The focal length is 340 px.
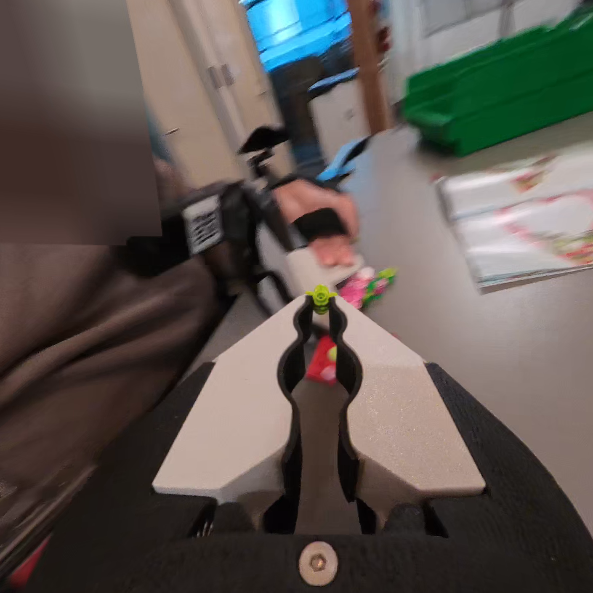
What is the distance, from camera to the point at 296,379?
0.352 feet

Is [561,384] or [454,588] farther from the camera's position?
[561,384]

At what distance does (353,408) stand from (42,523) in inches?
9.05

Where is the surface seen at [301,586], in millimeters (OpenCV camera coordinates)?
(1, 41, 44)

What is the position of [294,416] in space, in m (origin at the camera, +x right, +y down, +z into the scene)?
(0.000, 0.028, 0.078)

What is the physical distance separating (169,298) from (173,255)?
5.3 centimetres

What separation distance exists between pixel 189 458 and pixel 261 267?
20.7cm

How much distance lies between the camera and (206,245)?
0.291 m

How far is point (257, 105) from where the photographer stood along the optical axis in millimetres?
3794

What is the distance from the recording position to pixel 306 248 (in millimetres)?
213

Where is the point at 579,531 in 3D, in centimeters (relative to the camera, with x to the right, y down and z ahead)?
(4.8, 4.0, 5.0)

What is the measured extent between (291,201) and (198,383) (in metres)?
0.194

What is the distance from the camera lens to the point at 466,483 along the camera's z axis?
59mm

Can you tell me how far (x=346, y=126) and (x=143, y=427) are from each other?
4226 millimetres

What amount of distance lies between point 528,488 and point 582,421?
0.131 meters

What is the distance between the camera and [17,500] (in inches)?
7.70

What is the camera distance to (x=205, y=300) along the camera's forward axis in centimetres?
34.6

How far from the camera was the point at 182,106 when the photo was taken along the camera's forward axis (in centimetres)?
278.2

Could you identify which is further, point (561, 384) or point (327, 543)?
point (561, 384)

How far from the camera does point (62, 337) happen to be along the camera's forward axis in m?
0.236
